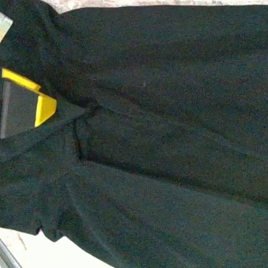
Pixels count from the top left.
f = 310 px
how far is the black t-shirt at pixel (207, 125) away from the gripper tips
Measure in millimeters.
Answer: Approx. 180 mm.
